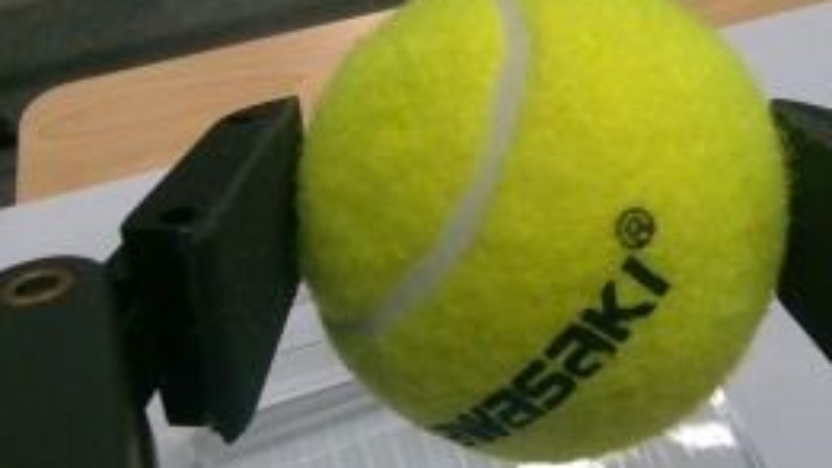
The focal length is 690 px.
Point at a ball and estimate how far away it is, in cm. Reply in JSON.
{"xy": [540, 189], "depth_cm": 7.9}
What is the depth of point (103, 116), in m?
0.366
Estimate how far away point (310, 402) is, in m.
0.235
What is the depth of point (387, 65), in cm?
8.9
